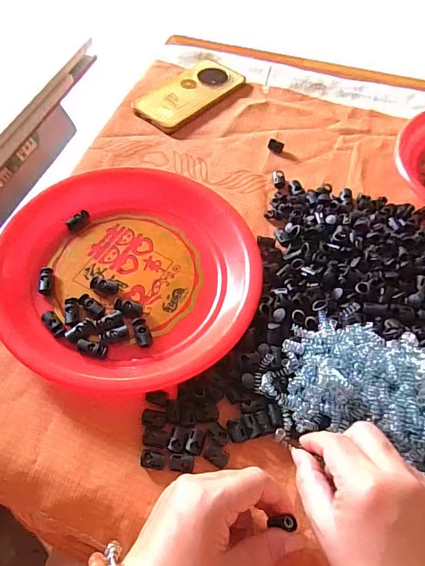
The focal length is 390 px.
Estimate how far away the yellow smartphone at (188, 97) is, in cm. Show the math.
Opposite edges: (147, 122), (228, 67)
Actual size across the view: about 13.5 cm
Apparent size = sqrt((228 - 147)^2 + (122 - 67)^2) = 98 px
Distance from the camera = focal length * actual size / apparent size = 390 * 13.5 / 98 = 53.7 cm
